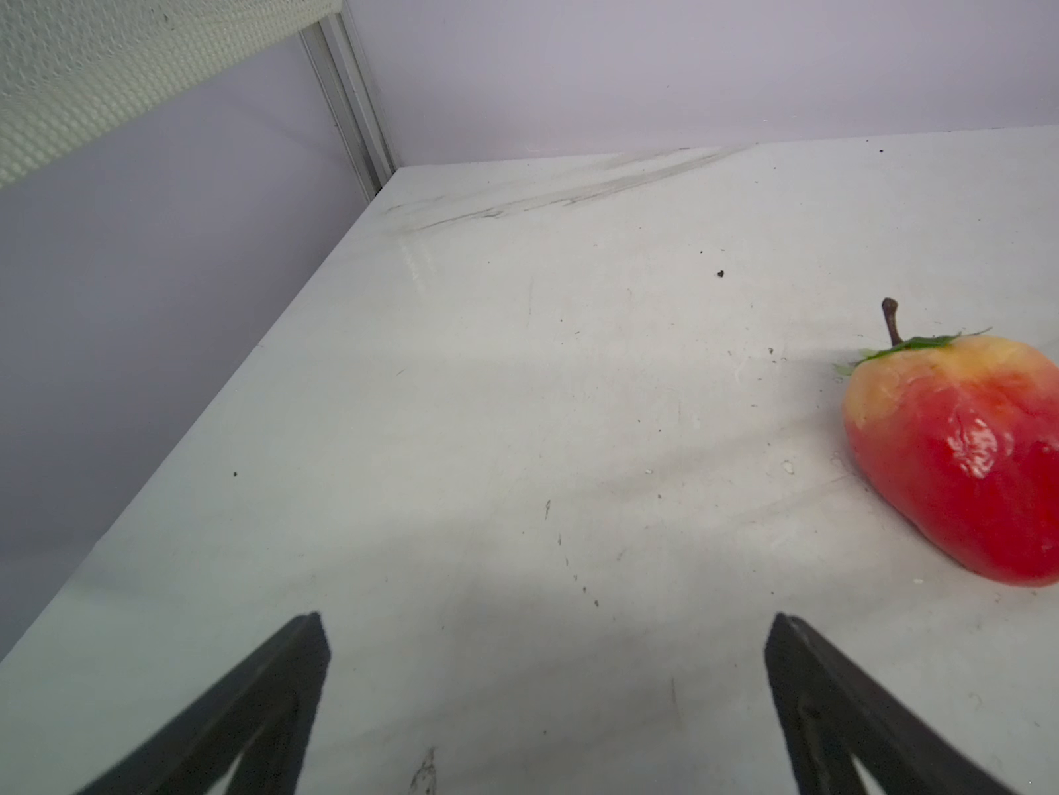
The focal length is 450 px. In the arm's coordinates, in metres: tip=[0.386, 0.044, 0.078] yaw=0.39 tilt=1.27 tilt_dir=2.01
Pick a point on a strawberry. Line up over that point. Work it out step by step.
Strawberry: pixel (969, 442)
Spot straight below the gripper: (575, 718)
Offset right in the image: about 0.123 m
Offset up in the image: about 0.051 m
Image right, in the arm's axes = (cos(yaw), sin(yaw)) = (cos(0.39), sin(0.39)) = (0.925, 0.380)
Image up, in the arm's axes = (-sin(yaw), cos(yaw)) = (-0.380, 0.925)
Move = offset right * image right + offset up * image up = 0.123 * (0.925, 0.380) + 0.051 * (-0.380, 0.925) = (0.094, 0.094) m
Target = tip + move = (0.386, 0.044) + (0.094, 0.094) = (0.480, 0.138) m
Length of the move = sqrt(0.094^2 + 0.094^2) = 0.133 m
Lined up already (within 0.02 m)? 0.133 >= 0.02, so no
